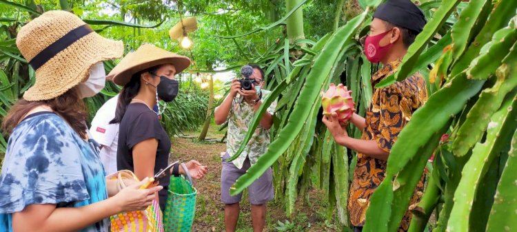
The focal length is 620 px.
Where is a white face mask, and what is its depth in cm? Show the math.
Location: (93, 81)
Edge pixels: (83, 98), (103, 64)
Apparent size = √((103 - 83)² + (98 - 64)²) = 39 px
True size ≈ 13.2 cm
Distance = focal length × true size / apparent size = 620 × 13.2 / 39 = 209.8 cm
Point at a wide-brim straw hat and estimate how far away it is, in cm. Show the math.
Location: (61, 53)
Edge pixels: (29, 64), (120, 42)
Apparent size = √((120 - 29)² + (64 - 42)²) = 94 px
True size ≈ 29.3 cm
Distance = focal length × true size / apparent size = 620 × 29.3 / 94 = 193.3 cm
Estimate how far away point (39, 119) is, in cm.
183.2
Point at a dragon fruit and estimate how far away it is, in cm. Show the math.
Location: (338, 102)
Edge pixels: (329, 87), (348, 120)
Apparent size = √((348 - 329)² + (120 - 87)²) = 38 px
True size ≈ 13.6 cm
Distance = focal length × true size / apparent size = 620 × 13.6 / 38 = 221.9 cm
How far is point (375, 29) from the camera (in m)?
2.23
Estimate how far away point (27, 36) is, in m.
1.89
